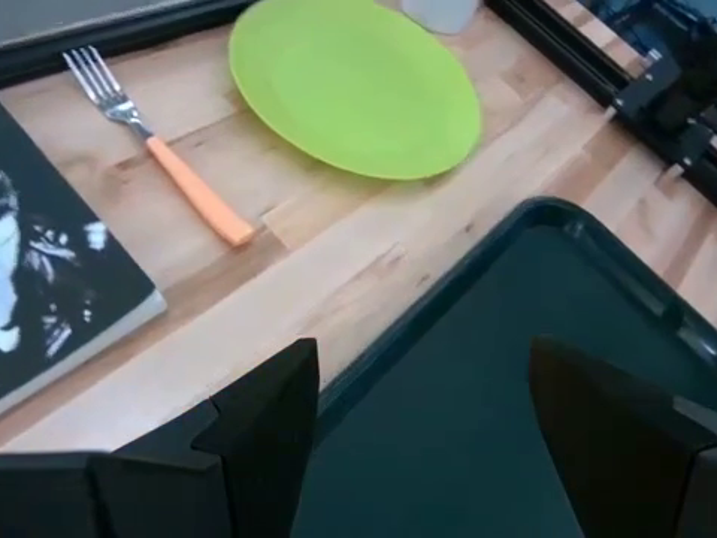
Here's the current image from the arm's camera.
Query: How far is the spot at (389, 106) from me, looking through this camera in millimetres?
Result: around 489 mm
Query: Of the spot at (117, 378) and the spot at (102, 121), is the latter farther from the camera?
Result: yes
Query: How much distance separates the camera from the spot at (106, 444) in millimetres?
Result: around 277 mm
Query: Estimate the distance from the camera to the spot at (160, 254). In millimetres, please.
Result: around 343 mm
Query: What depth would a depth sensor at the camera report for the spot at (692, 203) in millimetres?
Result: around 584 mm
